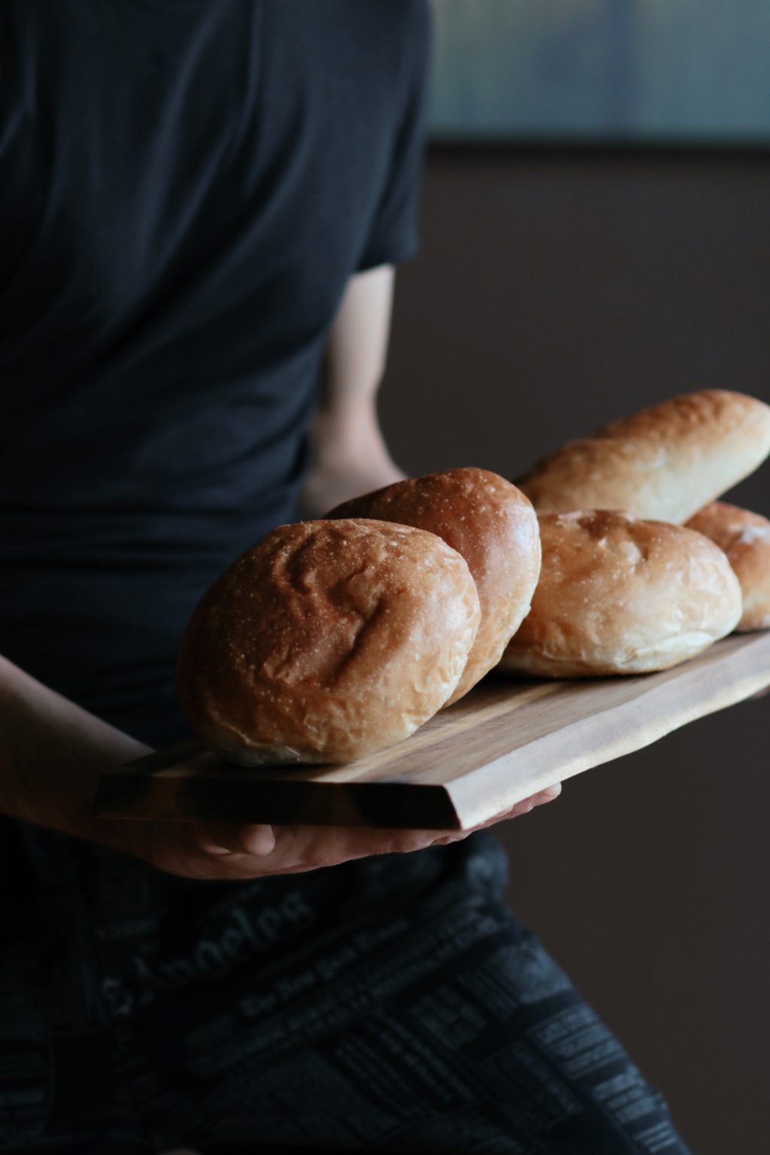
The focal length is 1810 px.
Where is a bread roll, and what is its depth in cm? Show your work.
Pixel: (325, 644)
Edge pixels: (185, 708), (471, 579)
Size in pixels = √((471 - 185)² + (708 - 579)²) = 314 px
Physical size ≈ 14.9 cm
Distance = focal length × physical size / size in pixels = 1810 × 14.9 / 314 = 85.9 cm
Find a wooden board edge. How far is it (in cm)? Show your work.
Pixel: (275, 801)
Edge pixels: (98, 795), (455, 812)
Size in pixels = √((455 - 98)² + (812 - 795)²) = 357 px
Physical size ≈ 16.5 cm
Distance = focal length × physical size / size in pixels = 1810 × 16.5 / 357 = 83.7 cm
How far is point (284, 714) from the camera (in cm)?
84.1
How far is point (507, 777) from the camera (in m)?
0.848
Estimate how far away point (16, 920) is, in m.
1.231
